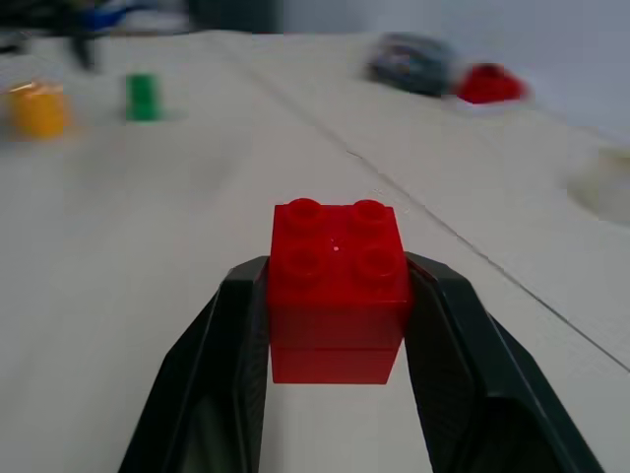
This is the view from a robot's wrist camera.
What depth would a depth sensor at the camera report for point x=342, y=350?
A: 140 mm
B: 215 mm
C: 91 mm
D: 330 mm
C: 91 mm
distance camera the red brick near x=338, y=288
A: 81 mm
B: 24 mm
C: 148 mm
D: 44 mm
A: 81 mm
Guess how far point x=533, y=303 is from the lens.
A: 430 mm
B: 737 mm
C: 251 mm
C: 251 mm
